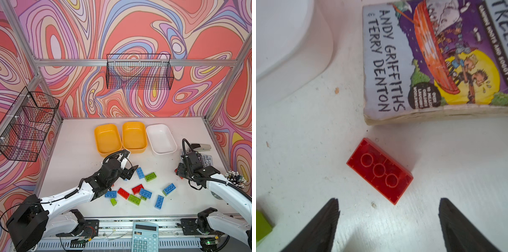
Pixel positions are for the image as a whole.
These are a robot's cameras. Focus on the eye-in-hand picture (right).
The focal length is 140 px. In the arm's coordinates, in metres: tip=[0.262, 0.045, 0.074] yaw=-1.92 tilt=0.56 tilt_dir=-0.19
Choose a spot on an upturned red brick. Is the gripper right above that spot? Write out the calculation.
Upturned red brick: at (379, 170)
Going straight down, the gripper lands at: (391, 181)
Error right in the picture ≈ -0.011 m
Error up in the picture ≈ 0.010 m
Picture right, in the arm's axes = (cos(yaw), sin(yaw)) = (cos(-1.92), sin(-1.92)) = (-0.342, -0.940)
Picture up, in the arm's axes = (-sin(yaw), cos(yaw)) = (0.940, -0.342)
Move = error right × picture right + error up × picture up = -0.011 × (-0.342, -0.940) + 0.010 × (0.940, -0.342) = (0.013, 0.007) m
Goal = tip + move = (0.262, 0.045) + (0.013, 0.007) = (0.275, 0.052) m
Distance to move = √(0.013² + 0.007²) = 0.015 m
Lined up (within 0.02 m)? 0.015 < 0.02, so yes
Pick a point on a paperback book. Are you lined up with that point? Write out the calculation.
Paperback book: at (465, 54)
Going straight down, the gripper lands at: (391, 181)
Error right in the picture ≈ 0.077 m
Error up in the picture ≈ 0.119 m
Picture right, in the arm's axes = (cos(yaw), sin(yaw)) = (cos(-1.92), sin(-1.92)) = (-0.342, -0.940)
Picture up, in the arm's axes = (-sin(yaw), cos(yaw)) = (0.940, -0.342)
Move = error right × picture right + error up × picture up = 0.077 × (-0.342, -0.940) + 0.119 × (0.940, -0.342) = (0.086, -0.113) m
Goal = tip + move = (0.262, 0.045) + (0.086, -0.113) = (0.348, -0.068) m
Distance to move = √(0.086² + (-0.113)²) = 0.142 m
Lined up (within 0.02 m)? 0.142 ≥ 0.02, so no
